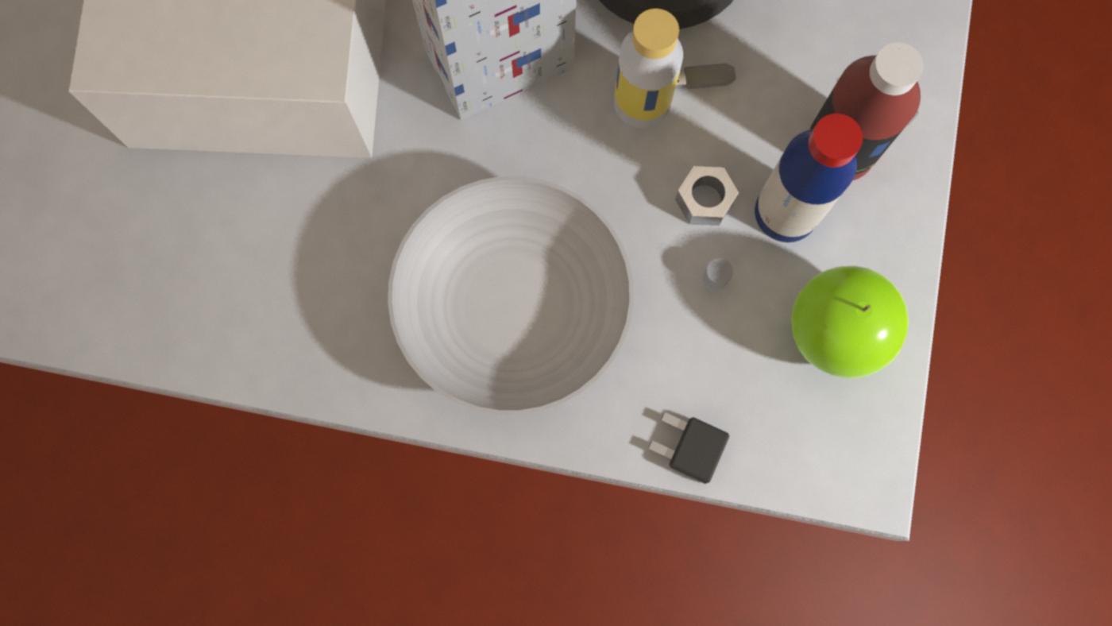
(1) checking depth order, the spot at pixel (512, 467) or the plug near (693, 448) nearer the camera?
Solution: the plug near (693, 448)
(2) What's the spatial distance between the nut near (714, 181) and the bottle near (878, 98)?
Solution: 0.139 m
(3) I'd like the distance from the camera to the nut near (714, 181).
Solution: 0.760 m
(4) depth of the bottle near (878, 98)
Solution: 0.663 m
